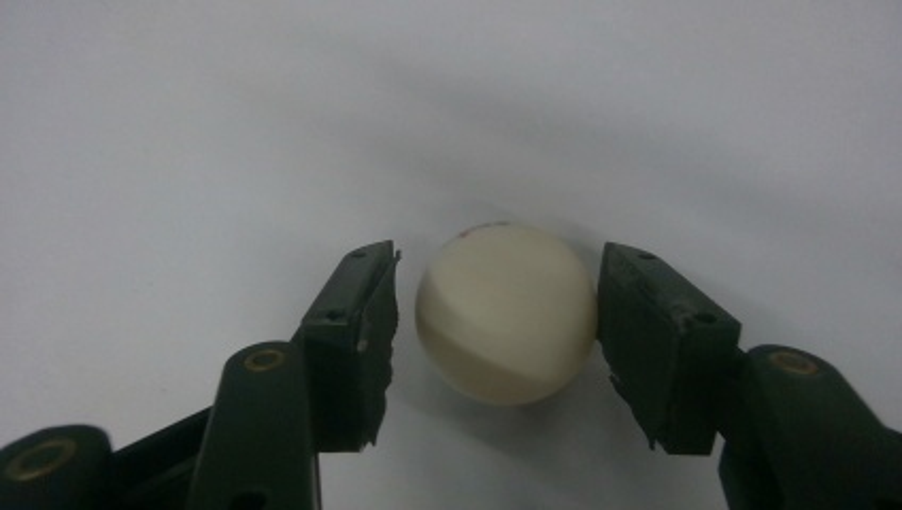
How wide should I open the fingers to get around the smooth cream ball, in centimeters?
3.5
